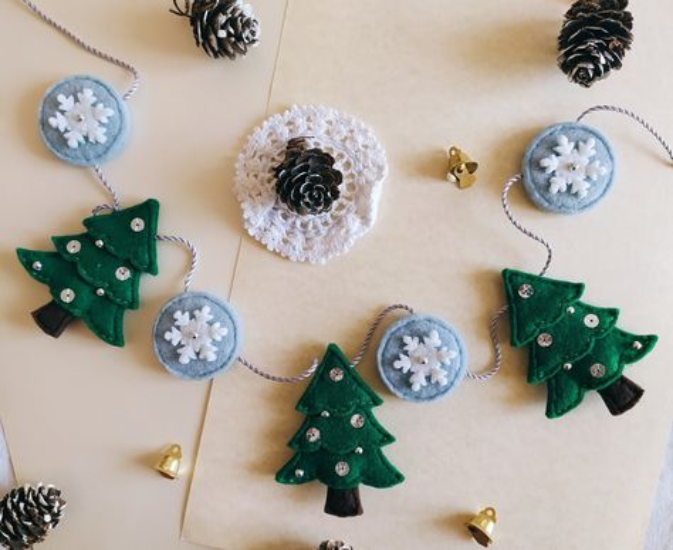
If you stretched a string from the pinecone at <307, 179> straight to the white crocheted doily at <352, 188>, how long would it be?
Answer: 3.9cm
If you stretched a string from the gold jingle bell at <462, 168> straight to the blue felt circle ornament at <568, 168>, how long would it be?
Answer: 5.5cm
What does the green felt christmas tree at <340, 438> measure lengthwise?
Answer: 9.1cm
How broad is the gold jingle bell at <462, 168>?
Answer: 1.8cm
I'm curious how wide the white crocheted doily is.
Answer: 8.3cm
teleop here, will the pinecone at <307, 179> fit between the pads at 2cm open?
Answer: No
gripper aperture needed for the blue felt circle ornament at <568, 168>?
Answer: 5.0cm
